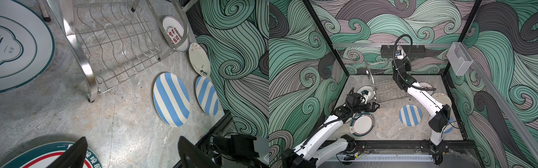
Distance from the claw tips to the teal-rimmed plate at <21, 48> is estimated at 12 inches.
